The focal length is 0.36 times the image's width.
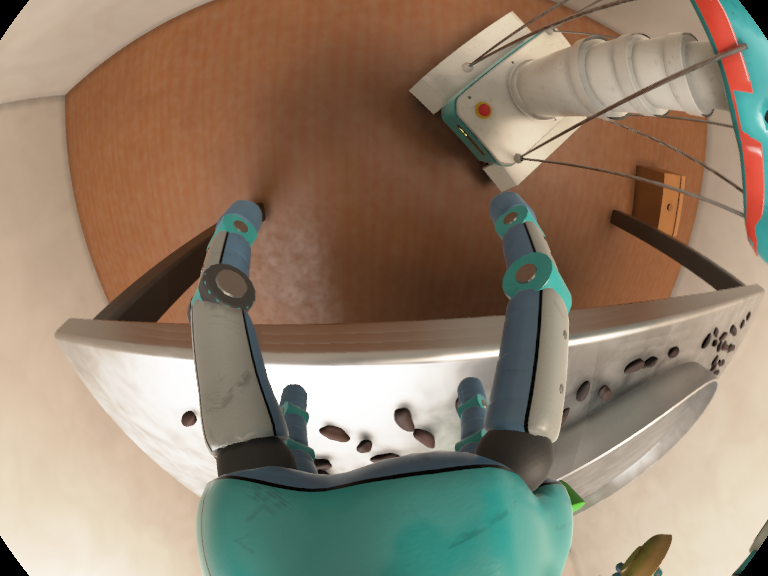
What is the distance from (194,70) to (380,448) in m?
1.227

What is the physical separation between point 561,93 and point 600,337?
490 mm

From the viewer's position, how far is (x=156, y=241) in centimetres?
92.1

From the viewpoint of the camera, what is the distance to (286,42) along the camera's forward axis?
61.0 centimetres

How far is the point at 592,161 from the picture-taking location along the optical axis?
0.822 metres

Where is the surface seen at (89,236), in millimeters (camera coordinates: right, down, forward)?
(-1596, -279, 855)

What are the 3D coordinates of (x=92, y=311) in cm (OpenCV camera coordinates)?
(-164.8, 13.3, 92.4)

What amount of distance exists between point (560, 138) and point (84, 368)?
1.254 metres

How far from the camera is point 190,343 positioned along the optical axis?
0.646ft

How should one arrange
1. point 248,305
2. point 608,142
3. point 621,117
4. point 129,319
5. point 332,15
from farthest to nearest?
point 608,142, point 332,15, point 621,117, point 129,319, point 248,305

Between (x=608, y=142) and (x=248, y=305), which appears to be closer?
(x=248, y=305)

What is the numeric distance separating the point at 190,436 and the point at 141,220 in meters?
1.139

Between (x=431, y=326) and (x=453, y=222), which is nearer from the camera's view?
(x=431, y=326)

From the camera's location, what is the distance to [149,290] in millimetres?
355

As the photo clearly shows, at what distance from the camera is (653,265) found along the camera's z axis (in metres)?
1.072

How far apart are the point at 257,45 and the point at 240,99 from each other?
0.208 metres

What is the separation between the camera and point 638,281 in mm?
1122

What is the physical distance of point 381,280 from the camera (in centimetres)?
106.4

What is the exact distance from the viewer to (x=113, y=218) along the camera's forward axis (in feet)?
2.745

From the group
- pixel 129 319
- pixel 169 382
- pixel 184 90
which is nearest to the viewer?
pixel 169 382

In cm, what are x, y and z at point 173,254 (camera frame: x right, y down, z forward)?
(-45.6, -7.3, 47.3)

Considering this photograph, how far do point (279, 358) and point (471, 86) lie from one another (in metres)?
0.719

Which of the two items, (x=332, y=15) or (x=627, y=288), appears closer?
(x=332, y=15)
